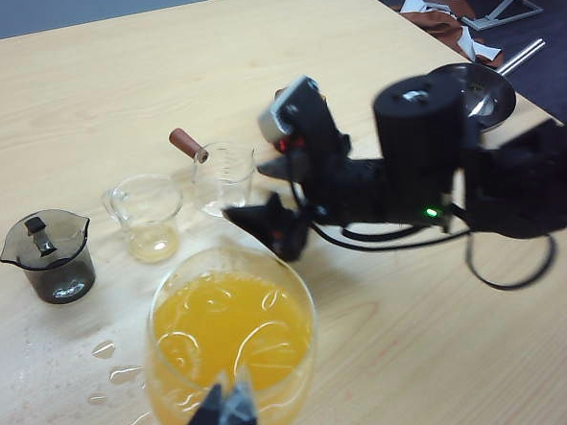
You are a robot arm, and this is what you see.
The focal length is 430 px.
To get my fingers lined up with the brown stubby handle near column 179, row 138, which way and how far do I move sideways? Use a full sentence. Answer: The lateral move that lines the hand up with the brown stubby handle near column 179, row 138 is 3.4 inches to the left.
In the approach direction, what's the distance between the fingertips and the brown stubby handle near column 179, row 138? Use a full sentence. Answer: The forward offset of the brown stubby handle near column 179, row 138 from the gripper's fingertips along the tool axis is 15.0 inches.
